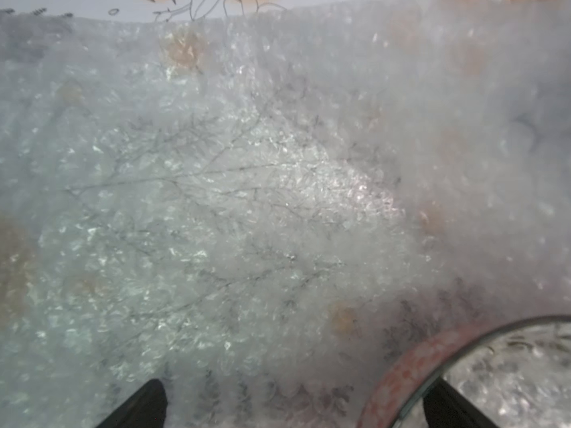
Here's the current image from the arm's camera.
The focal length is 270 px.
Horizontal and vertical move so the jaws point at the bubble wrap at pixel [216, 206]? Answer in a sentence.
Aligning the claw with the bubble wrap at pixel [216, 206] in the gripper's own frame takes 1.3 in left and 1.8 in up.
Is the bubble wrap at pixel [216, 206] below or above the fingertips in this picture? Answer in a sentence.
The bubble wrap at pixel [216, 206] appears above the fingertips in the picture.
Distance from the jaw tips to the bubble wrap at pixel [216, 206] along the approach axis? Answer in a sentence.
The along-axis distance from the fingertips to the bubble wrap at pixel [216, 206] works out to 1.9 in.
